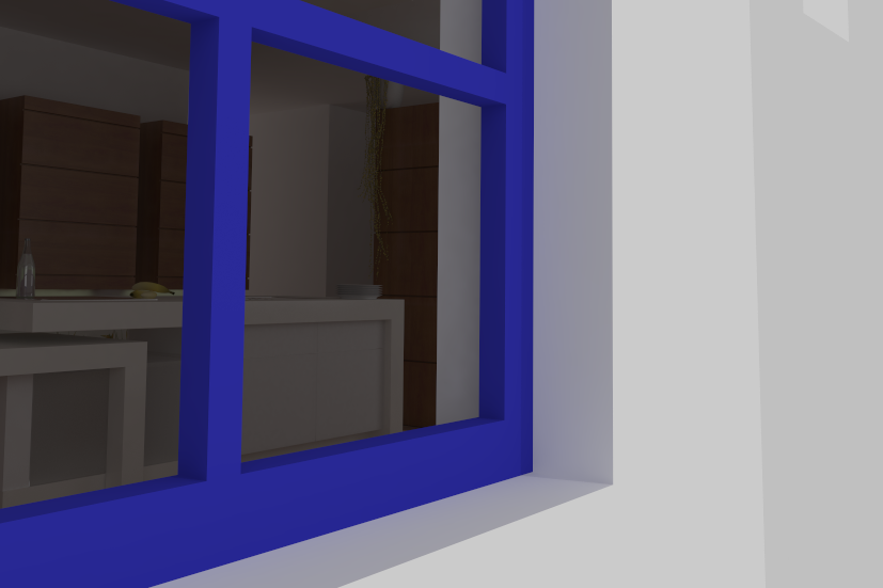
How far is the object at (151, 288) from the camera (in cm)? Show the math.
Endpoints: (132, 291), (175, 292)
Physical size ≈ 19.1 cm
Apparent size = √((175 - 132)² + (292 - 291)²) = 43 px
Focal length ≈ 950 px
Depth = focal length × physical size / apparent size = 950 × 19.1 / 43 = 422.0 cm
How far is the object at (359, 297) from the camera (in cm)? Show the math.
Endpoints: (337, 297), (380, 297)
Physical size ≈ 22.3 cm
Apparent size = 380 - 337 = 43 px
Depth = focal length × physical size / apparent size = 950 × 22.3 / 43 = 492.7 cm
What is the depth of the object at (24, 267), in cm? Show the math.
Endpoints: (26, 237), (26, 298)
Physical size ≈ 23.4 cm
Apparent size = 298 - 237 = 61 px
Depth = focal length × physical size / apparent size = 950 × 23.4 / 61 = 364.4 cm
